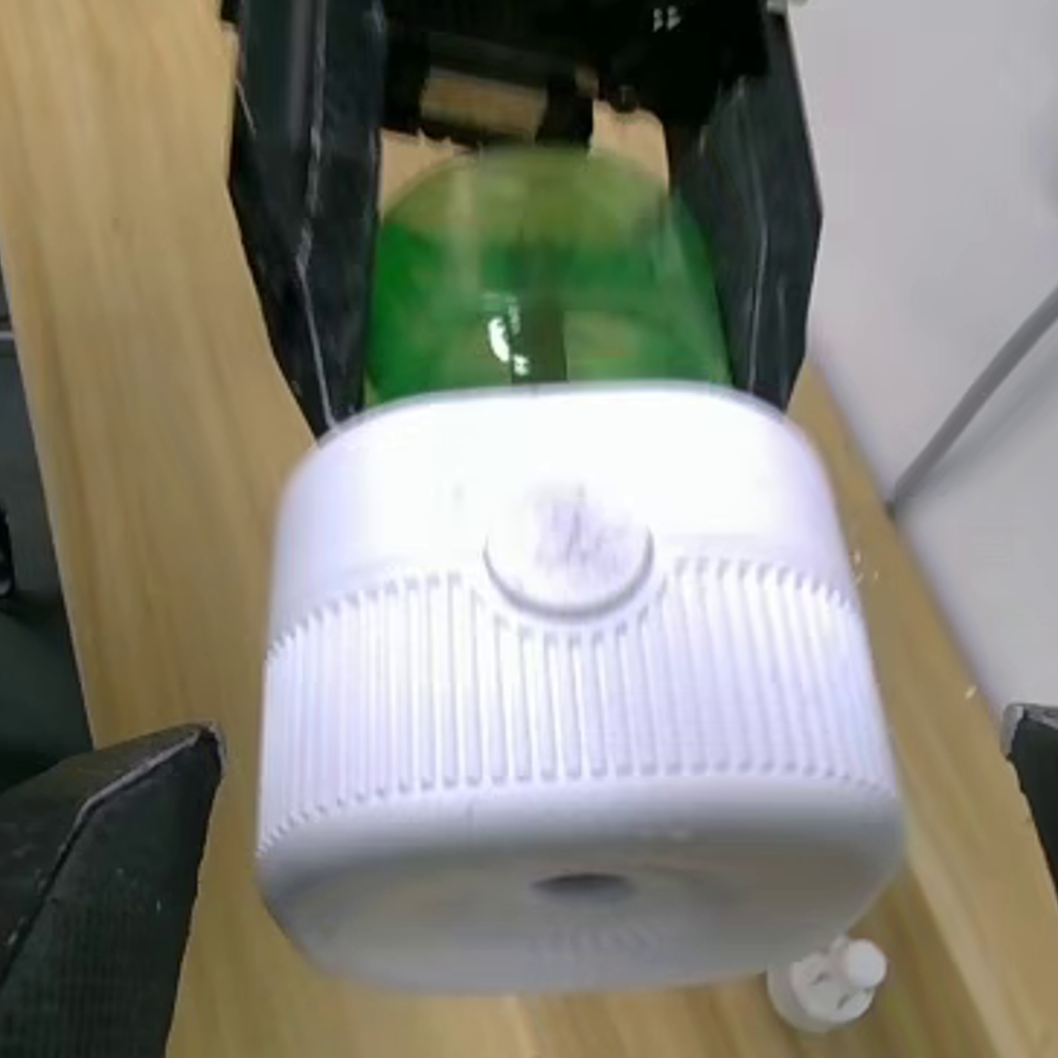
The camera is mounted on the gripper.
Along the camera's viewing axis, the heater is 0.084 meters out.
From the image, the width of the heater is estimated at 0.051 meters.
